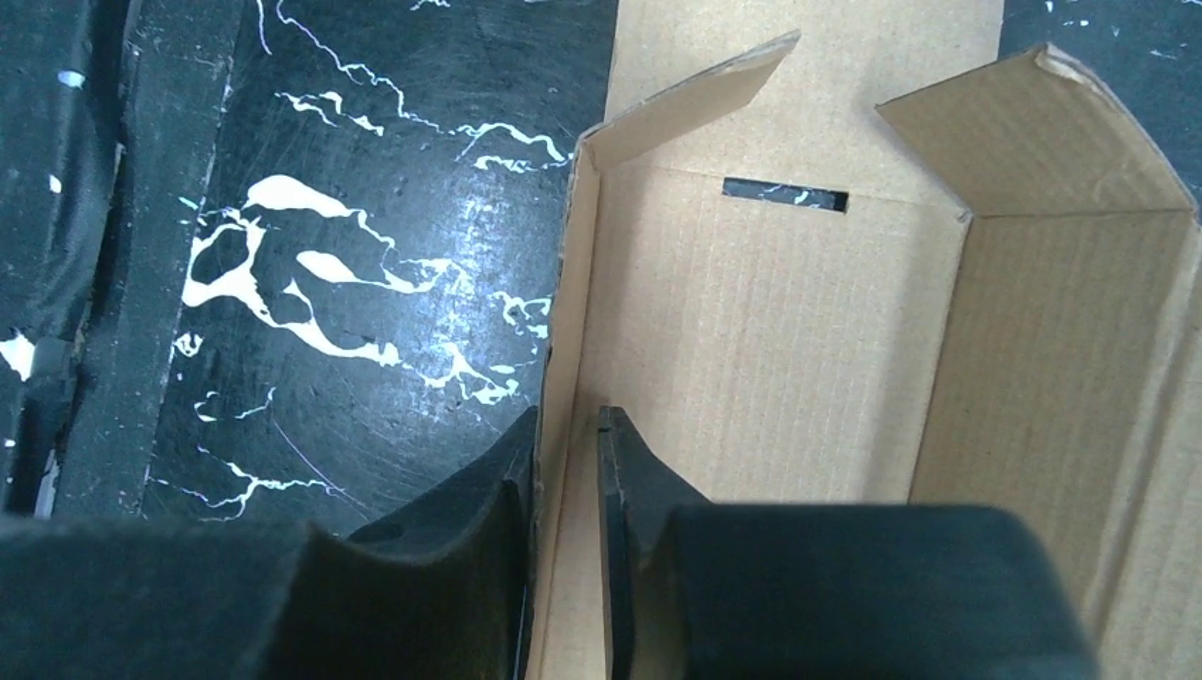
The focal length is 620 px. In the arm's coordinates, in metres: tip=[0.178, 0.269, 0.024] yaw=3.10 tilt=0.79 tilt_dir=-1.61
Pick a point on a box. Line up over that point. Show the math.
Box: at (920, 347)
Going straight down, the gripper lands at: (569, 418)
Error right in the picture ≈ 0.086 m
Error up in the picture ≈ 0.017 m
Picture right, in the arm's axes = (cos(yaw), sin(yaw)) = (cos(3.10), sin(3.10)) = (-0.999, 0.042)
Picture up, in the arm's axes = (-sin(yaw), cos(yaw)) = (-0.042, -0.999)
Move = error right × picture right + error up × picture up = 0.086 × (-0.999, 0.042) + 0.017 × (-0.042, -0.999) = (-0.087, -0.013) m
New position = tip + move = (0.178, 0.269) + (-0.087, -0.013) = (0.091, 0.256) m
Length of the move = √((-0.087)² + (-0.013)²) = 0.088 m
Lined up already (within 0.02 m)? 0.088 ≥ 0.02, so no
